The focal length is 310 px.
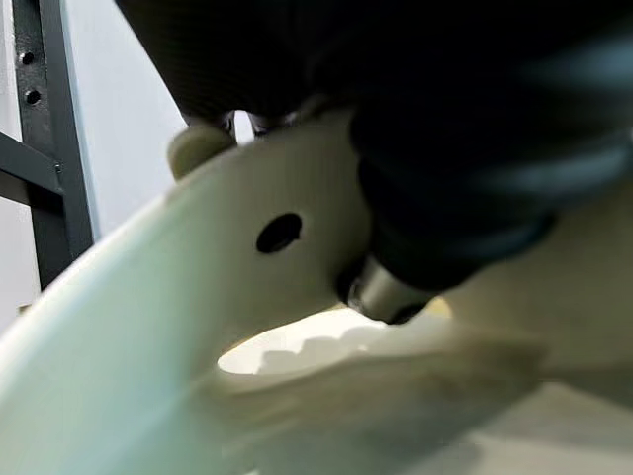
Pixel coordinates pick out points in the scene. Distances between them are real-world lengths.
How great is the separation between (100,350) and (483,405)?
89mm

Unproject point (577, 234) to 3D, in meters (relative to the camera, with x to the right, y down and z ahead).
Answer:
(0.064, -0.006, 0.079)

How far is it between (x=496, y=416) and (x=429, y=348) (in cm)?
3.6

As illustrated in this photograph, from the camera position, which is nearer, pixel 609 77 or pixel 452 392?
pixel 609 77

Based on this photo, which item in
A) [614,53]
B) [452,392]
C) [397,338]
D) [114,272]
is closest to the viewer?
[614,53]

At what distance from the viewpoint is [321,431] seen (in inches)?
3.76

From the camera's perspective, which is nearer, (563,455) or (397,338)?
(563,455)

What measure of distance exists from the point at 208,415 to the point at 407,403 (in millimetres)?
58

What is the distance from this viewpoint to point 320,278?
0.105m

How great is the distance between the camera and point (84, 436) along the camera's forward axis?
0.225 ft

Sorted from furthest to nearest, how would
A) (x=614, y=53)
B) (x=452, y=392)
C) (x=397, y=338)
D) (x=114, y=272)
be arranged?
(x=397, y=338)
(x=452, y=392)
(x=114, y=272)
(x=614, y=53)

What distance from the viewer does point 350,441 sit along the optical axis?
3.68 inches

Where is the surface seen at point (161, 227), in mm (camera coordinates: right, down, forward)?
(-35, -6, 67)

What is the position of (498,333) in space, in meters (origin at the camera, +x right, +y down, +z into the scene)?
(0.048, 0.022, 0.088)

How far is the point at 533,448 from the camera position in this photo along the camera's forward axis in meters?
0.064

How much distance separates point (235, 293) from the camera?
0.089m

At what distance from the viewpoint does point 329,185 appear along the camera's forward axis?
82mm

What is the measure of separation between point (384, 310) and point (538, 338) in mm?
40

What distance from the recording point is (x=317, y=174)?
0.078m

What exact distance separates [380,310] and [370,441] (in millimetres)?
39

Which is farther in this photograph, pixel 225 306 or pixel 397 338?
pixel 397 338

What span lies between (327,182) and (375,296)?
1.44 inches

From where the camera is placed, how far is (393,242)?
0.073 meters
